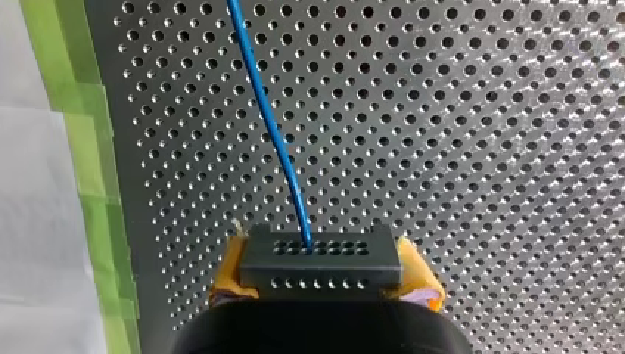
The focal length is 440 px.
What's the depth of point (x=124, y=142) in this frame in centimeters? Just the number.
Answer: 39.0
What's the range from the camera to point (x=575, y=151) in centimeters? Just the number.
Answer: 36.6
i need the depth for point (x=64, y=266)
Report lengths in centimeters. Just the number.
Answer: 46.7
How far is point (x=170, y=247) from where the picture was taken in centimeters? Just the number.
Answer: 44.5
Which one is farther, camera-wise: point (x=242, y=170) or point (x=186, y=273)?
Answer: point (x=186, y=273)
